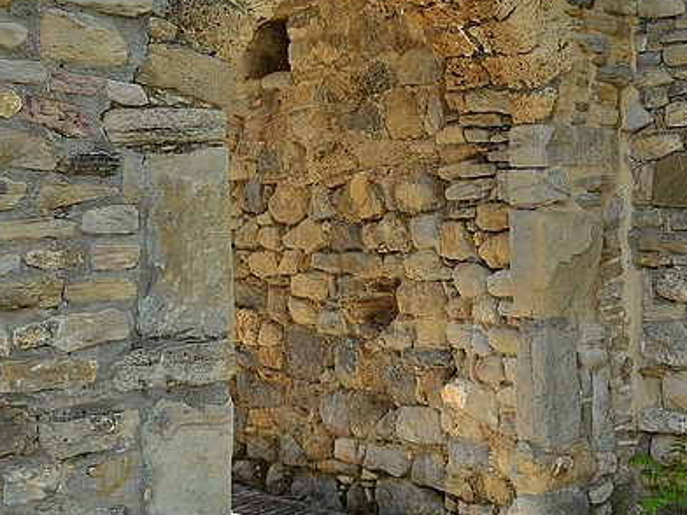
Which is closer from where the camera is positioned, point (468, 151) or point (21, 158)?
point (21, 158)

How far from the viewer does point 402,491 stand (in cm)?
653

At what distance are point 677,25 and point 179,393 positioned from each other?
104 inches

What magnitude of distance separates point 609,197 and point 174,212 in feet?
6.91

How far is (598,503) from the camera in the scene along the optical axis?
5.83m

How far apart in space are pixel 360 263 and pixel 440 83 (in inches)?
41.7

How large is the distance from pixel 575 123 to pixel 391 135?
99 centimetres

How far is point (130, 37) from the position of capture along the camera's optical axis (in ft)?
14.6

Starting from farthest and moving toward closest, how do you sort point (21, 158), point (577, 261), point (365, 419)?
point (365, 419) > point (577, 261) > point (21, 158)

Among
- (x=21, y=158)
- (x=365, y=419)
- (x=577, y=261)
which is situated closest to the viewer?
(x=21, y=158)

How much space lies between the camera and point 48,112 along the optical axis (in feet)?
14.2

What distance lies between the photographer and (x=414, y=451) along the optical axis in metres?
6.45

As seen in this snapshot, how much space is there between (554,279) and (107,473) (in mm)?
2089

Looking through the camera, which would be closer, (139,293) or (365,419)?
(139,293)

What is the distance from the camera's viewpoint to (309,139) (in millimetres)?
6885

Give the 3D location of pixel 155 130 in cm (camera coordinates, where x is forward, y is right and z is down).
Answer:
(450, -61, -41)

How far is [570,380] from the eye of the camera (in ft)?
18.7

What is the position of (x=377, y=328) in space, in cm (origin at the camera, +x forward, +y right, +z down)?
(660, 17, 34)

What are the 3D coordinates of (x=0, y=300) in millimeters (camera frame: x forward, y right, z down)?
(4236, -1028, 130)

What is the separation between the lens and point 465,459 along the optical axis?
611 centimetres

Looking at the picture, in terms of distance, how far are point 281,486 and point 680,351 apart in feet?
8.26

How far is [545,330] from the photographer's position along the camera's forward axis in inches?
222

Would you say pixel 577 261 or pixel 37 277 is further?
pixel 577 261
